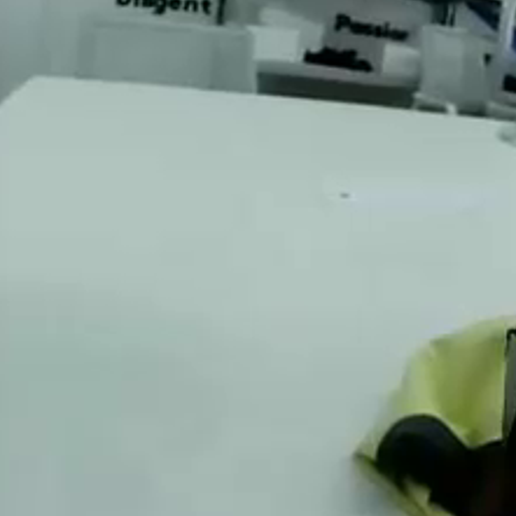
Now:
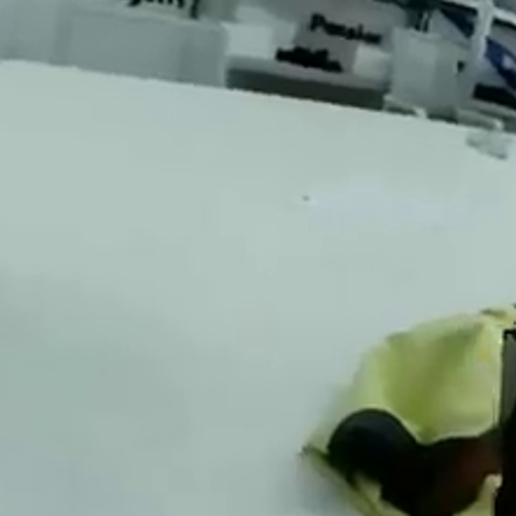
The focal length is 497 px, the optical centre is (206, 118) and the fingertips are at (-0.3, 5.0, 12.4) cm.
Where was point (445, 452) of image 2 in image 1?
[492, 454]
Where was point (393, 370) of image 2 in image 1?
[439, 374]
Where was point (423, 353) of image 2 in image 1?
[469, 356]
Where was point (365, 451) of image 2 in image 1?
[413, 456]
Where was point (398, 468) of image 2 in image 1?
[446, 472]
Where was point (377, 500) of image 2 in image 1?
[425, 504]
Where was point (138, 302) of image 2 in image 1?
[180, 314]
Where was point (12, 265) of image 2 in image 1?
[52, 282]
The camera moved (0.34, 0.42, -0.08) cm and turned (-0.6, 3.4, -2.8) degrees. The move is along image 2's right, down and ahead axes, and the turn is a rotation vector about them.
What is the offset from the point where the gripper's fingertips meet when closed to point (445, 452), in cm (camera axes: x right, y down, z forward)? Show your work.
Same point in image 1: (492, 454)
Lens distortion: too large to triangulate
Depth by eye ≈ 14.8 cm
Right of the camera ≈ 9.6 cm
Down from the camera ≈ 13.4 cm
Offset = (right, down, depth) - fingertips = (9.6, 13.4, 14.8) - (-0.3, 5.0, 12.4) = (9.9, 8.4, 2.4) cm
Between the fingers? no
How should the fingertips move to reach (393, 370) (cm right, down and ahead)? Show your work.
Same point in image 1: (439, 374)
Lens distortion: too large to triangulate
Depth by eye ≈ 22.4 cm
Right of the camera ≈ 9.9 cm
Down from the camera ≈ 13.3 cm
Offset = (right, down, depth) - fingertips = (9.9, 13.3, 22.4) - (-0.3, 5.0, 12.4) = (10.2, 8.3, 10.0) cm
Between the fingers? no
